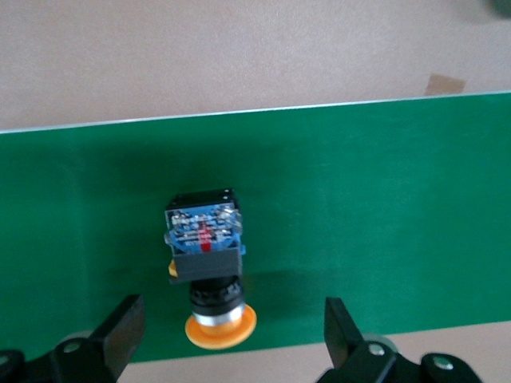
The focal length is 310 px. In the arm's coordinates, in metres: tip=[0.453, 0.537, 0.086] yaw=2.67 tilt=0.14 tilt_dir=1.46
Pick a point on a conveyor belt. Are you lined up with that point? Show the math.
Conveyor belt: pixel (359, 207)
Spot straight below the gripper: (237, 305)
Error right in the picture ≈ 0.071 m
Error up in the picture ≈ 0.045 m
Picture right, in the arm's axes = (cos(yaw), sin(yaw)) = (cos(2.67), sin(2.67)) = (-0.891, 0.454)
Picture up, in the arm's axes = (-sin(yaw), cos(yaw)) = (-0.454, -0.891)
Move = error right * picture right + error up * picture up = 0.071 * (-0.891, 0.454) + 0.045 * (-0.454, -0.891) = (-0.084, -0.008) m
Goal = tip + move = (0.453, 0.537) + (-0.084, -0.008) = (0.369, 0.529) m
Distance to move = sqrt((-0.084)^2 + (-0.008)^2) = 0.084 m
Lined up (within 0.02 m)? 0.084 >= 0.02, so no
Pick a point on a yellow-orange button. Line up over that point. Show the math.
Yellow-orange button: pixel (221, 329)
Spot straight below the gripper: (237, 305)
Error right in the picture ≈ -0.009 m
Error up in the picture ≈ -0.010 m
Picture right, in the arm's axes = (cos(yaw), sin(yaw)) = (cos(2.67), sin(2.67)) = (-0.891, 0.454)
Picture up, in the arm's axes = (-sin(yaw), cos(yaw)) = (-0.454, -0.891)
Move = error right * picture right + error up * picture up = -0.009 * (-0.891, 0.454) + (-0.010) * (-0.454, -0.891) = (0.013, 0.005) m
Goal = tip + move = (0.453, 0.537) + (0.013, 0.005) = (0.466, 0.542) m
Distance to move = sqrt(0.013^2 + 0.005^2) = 0.014 m
Lined up to begin with (within 0.02 m)? 0.014 < 0.02, so yes
